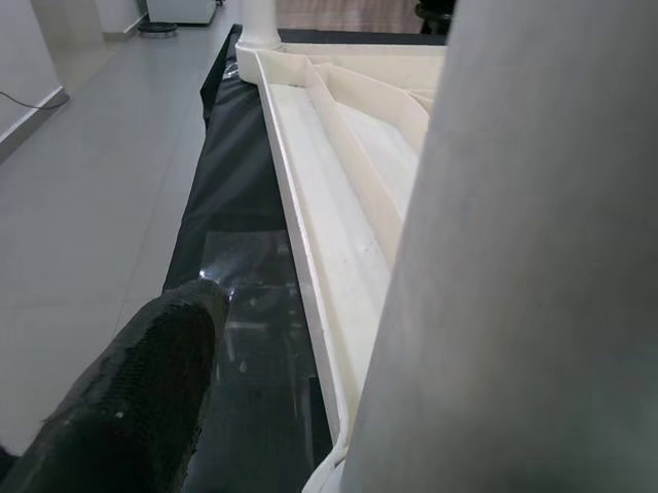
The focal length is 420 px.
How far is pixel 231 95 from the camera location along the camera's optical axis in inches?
18.27

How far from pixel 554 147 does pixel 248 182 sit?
26.8 cm

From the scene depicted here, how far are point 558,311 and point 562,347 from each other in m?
0.014

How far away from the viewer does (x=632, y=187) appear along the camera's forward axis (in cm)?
7.3

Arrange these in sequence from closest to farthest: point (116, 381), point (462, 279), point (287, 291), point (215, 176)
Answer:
point (116, 381), point (462, 279), point (287, 291), point (215, 176)

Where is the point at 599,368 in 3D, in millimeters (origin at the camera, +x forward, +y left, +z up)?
(113, -71, -33)

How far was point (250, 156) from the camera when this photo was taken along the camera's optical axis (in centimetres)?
35.6

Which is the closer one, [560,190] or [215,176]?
[560,190]

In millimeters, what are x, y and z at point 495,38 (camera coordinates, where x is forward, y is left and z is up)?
(90, -34, 45)

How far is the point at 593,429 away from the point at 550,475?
1.8cm

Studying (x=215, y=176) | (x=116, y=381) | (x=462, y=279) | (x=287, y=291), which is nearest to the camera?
(x=116, y=381)

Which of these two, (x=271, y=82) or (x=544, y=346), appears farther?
(x=271, y=82)

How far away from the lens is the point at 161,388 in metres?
0.067

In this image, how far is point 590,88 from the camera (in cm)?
7.4

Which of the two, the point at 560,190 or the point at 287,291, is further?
the point at 287,291

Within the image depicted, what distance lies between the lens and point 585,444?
0.121 meters

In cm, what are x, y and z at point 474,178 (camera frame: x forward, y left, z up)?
(9.4, -3.1, 1.5)

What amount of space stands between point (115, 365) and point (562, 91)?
0.299 ft

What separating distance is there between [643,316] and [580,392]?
0.051 metres

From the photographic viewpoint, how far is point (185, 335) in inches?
3.09

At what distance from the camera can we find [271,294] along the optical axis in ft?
0.728

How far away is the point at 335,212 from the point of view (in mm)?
237

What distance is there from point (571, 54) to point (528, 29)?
1.1 centimetres
